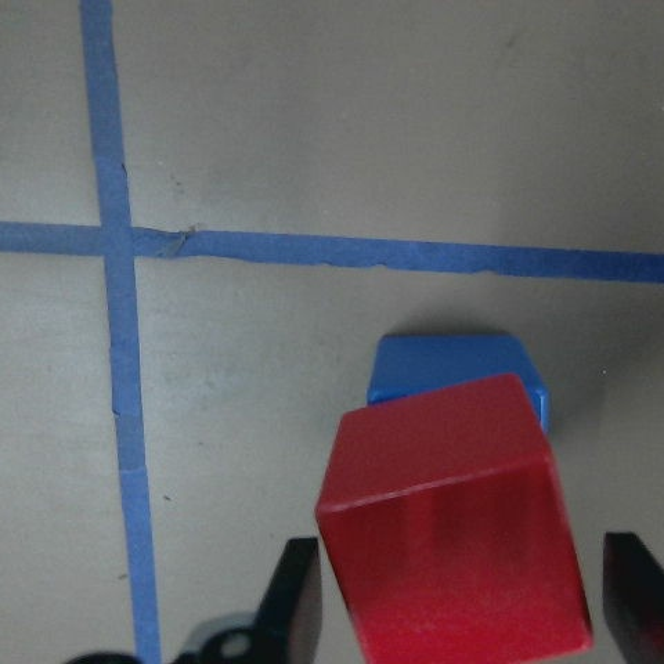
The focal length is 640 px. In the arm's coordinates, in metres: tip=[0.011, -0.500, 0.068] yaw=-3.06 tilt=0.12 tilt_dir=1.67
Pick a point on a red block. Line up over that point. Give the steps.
Red block: pixel (444, 524)
Spot straight below the gripper: (460, 565)
Gap right in the picture ≈ -0.004 m
Gap up in the picture ≈ 0.026 m
Picture right, in the arm's axes = (cos(yaw), sin(yaw)) = (cos(-3.06), sin(-3.06)) = (-0.997, -0.082)
Picture up, in the arm's axes = (-sin(yaw), cos(yaw)) = (0.082, -0.997)
Move = gap right × picture right + gap up × picture up = -0.004 × (-0.997, -0.082) + 0.026 × (0.082, -0.997) = (0.006, -0.026) m
New position = tip + move = (0.011, -0.500) + (0.006, -0.026) = (0.017, -0.526) m
Distance to move = √(0.006² + (-0.026)²) = 0.027 m
Lined up already (within 0.02 m)? 0.027 ≥ 0.02, so no
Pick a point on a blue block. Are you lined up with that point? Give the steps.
Blue block: pixel (414, 363)
Spot straight below the gripper: (460, 565)
Gap right in the picture ≈ -0.010 m
Gap up in the picture ≈ 0.042 m
Picture right, in the arm's axes = (cos(yaw), sin(yaw)) = (cos(-3.06), sin(-3.06)) = (-0.997, -0.082)
Picture up, in the arm's axes = (-sin(yaw), cos(yaw)) = (0.082, -0.997)
Move = gap right × picture right + gap up × picture up = -0.010 × (-0.997, -0.082) + 0.042 × (0.082, -0.997) = (0.013, -0.041) m
New position = tip + move = (0.011, -0.500) + (0.013, -0.041) = (0.024, -0.541) m
Distance to move = √(0.013² + (-0.041)²) = 0.043 m
Lined up (within 0.02 m)? 0.043 ≥ 0.02, so no
